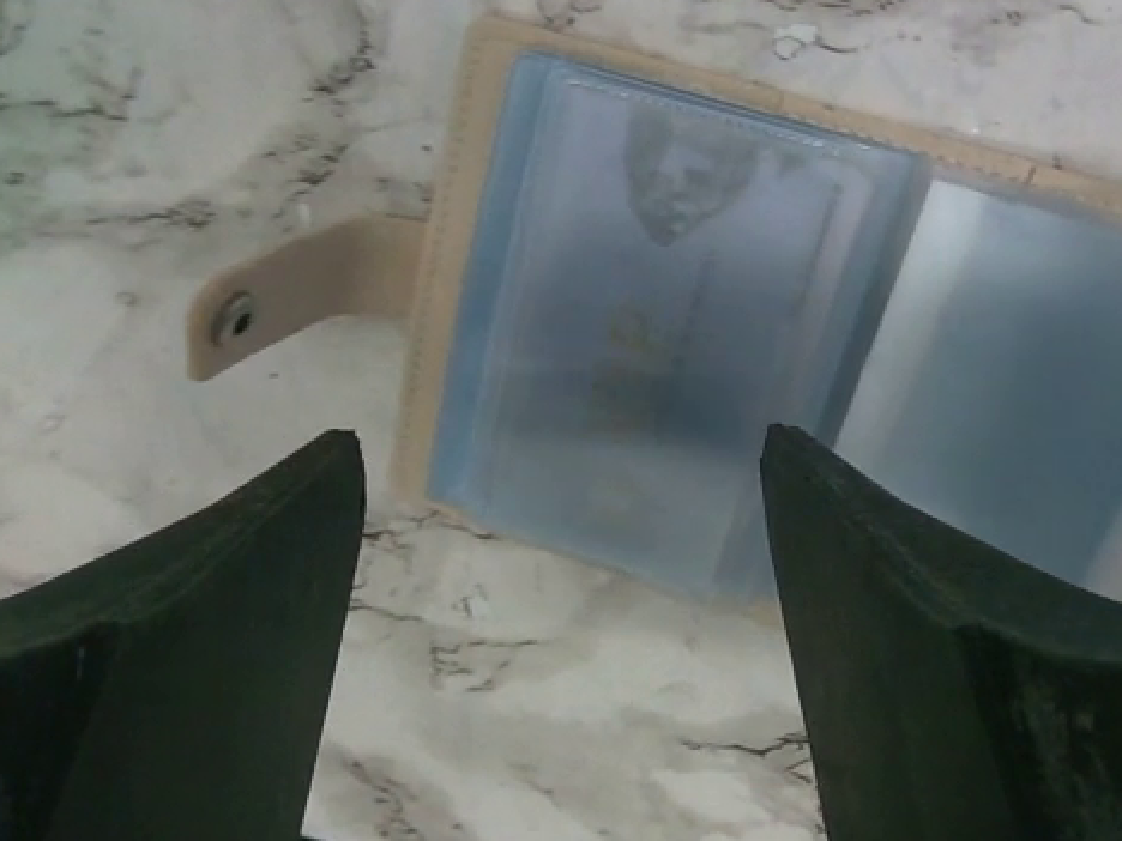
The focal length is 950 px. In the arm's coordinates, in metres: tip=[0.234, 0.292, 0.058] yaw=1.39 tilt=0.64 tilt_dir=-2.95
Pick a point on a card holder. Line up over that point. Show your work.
Card holder: at (674, 262)
Spot straight below the gripper: (613, 383)
Error right in the image ≈ 0.012 m
Error up in the image ≈ 0.025 m
Image right, in the arm's axes = (cos(yaw), sin(yaw)) = (cos(1.39), sin(1.39)) = (0.180, 0.984)
Image up, in the arm's axes = (-sin(yaw), cos(yaw)) = (-0.984, 0.180)
Move = error right * image right + error up * image up = 0.012 * (0.180, 0.984) + 0.025 * (-0.984, 0.180) = (-0.022, 0.016) m
Goal = tip + move = (0.234, 0.292) + (-0.022, 0.016) = (0.212, 0.308) m
Length of the move = sqrt((-0.022)^2 + 0.016^2) = 0.027 m
Already lined up (within 0.02 m)? 0.027 >= 0.02, so no
